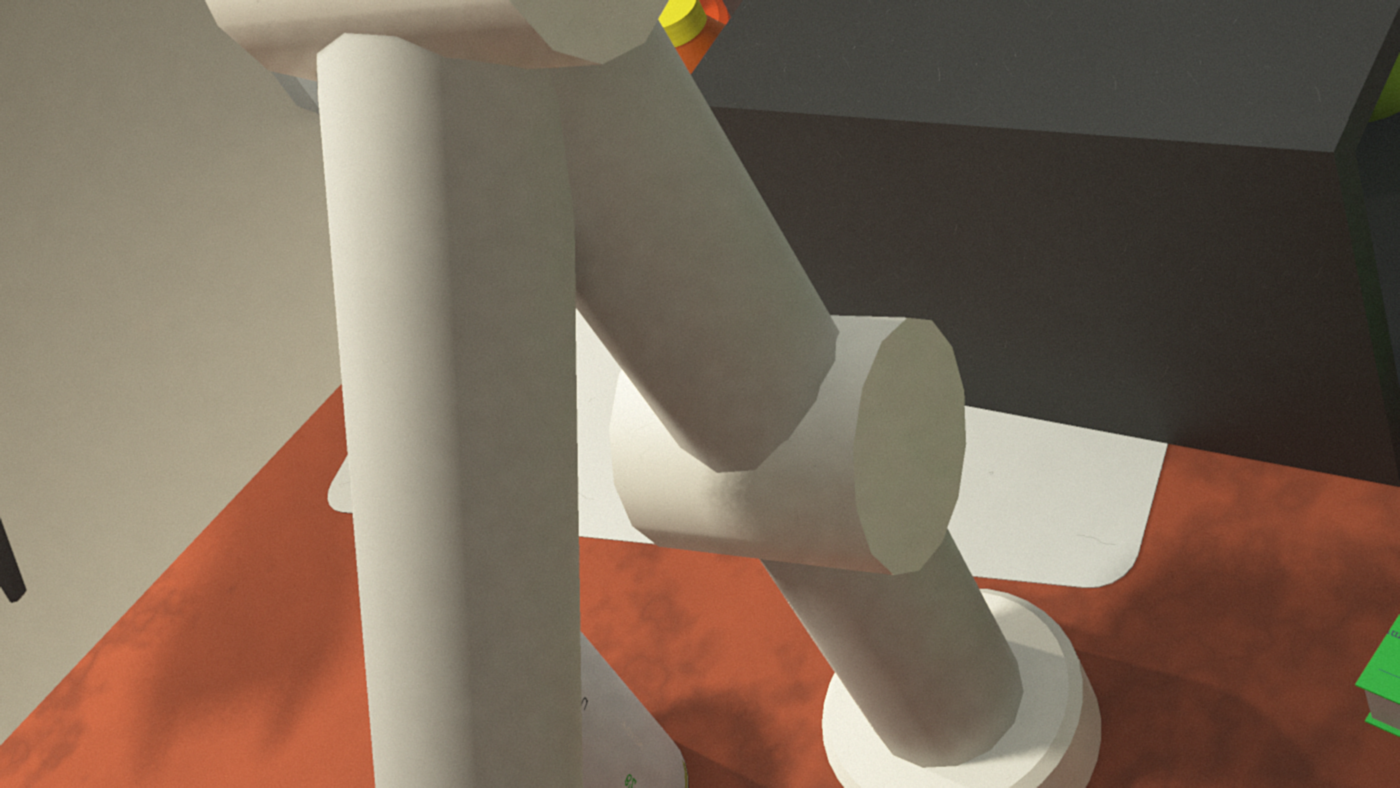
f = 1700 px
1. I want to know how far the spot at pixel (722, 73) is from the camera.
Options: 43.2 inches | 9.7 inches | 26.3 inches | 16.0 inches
26.3 inches
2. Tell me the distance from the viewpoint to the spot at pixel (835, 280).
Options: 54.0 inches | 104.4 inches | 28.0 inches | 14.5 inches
28.0 inches
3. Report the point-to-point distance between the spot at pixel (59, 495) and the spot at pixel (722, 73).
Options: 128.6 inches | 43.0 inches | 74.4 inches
74.4 inches
